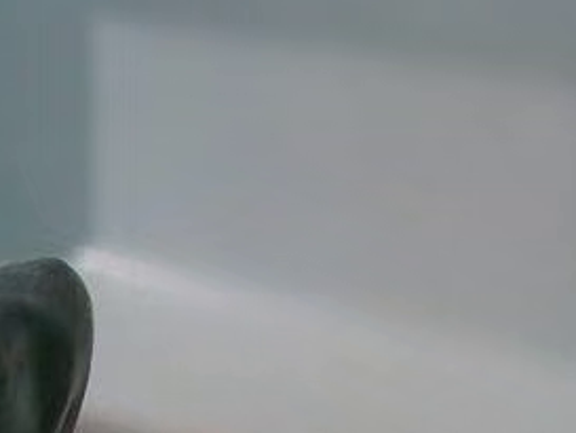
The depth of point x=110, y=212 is 263 mm.
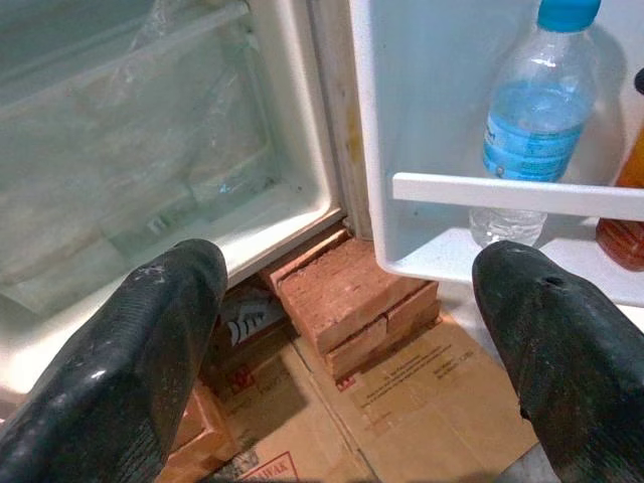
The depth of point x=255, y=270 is 499 mm.
